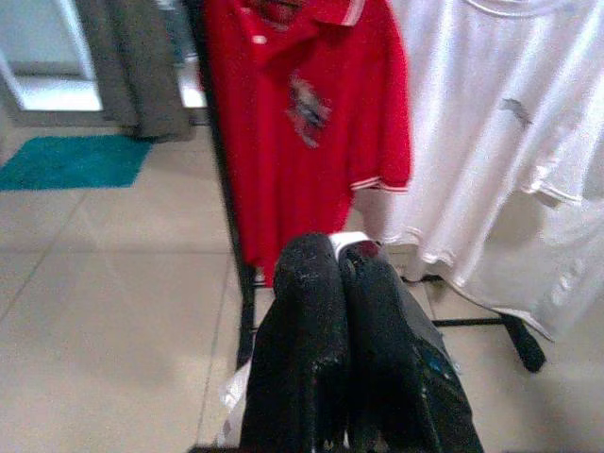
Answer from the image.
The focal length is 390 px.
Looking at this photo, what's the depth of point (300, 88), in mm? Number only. 564
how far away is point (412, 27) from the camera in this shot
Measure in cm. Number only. 59.1
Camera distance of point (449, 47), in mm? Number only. 577
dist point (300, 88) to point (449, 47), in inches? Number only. 9.3
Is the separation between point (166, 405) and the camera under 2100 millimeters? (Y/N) Y
